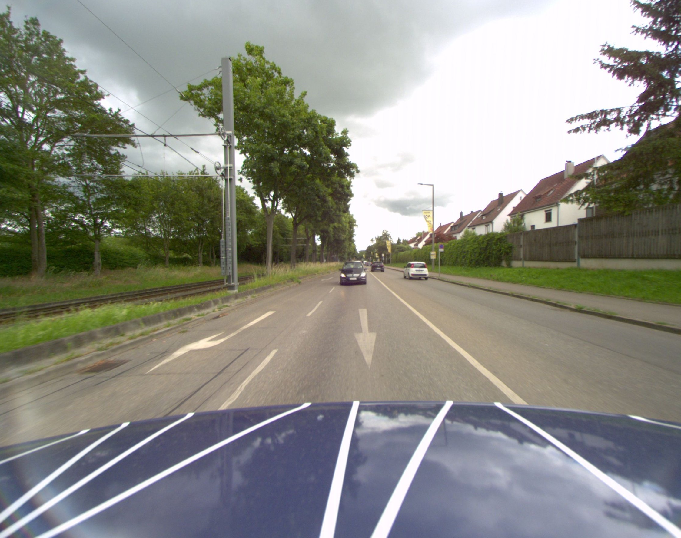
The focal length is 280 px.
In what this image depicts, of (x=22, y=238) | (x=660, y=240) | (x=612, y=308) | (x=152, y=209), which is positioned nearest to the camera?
(x=612, y=308)

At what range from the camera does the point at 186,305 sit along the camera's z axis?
9.66 meters

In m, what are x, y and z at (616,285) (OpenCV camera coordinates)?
(11.01, 0.67, 10.31)

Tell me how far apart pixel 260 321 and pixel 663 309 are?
12.0 meters

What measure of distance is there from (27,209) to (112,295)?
547 centimetres

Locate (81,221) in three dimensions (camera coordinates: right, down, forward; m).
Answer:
(-16.92, -3.16, 19.21)

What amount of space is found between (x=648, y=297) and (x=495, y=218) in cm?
3995

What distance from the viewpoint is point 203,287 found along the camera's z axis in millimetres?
24282

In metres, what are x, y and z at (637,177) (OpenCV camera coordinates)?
(13.06, -4.03, 11.22)

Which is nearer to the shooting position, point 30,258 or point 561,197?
point 30,258

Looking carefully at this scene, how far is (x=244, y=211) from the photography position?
43400 mm

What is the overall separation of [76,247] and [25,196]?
8.02 meters

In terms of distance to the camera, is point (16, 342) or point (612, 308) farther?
point (612, 308)

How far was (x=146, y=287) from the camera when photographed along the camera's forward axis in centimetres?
2011

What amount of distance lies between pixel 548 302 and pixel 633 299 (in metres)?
2.46

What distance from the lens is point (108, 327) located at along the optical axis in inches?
242

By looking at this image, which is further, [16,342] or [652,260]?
[652,260]

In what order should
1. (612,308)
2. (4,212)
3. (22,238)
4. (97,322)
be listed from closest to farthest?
(97,322)
(612,308)
(4,212)
(22,238)

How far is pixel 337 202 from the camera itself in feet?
82.9

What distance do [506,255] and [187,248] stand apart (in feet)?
109

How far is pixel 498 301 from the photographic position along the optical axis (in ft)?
37.9

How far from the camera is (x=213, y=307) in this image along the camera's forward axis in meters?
9.51

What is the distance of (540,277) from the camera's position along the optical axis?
15.1 metres
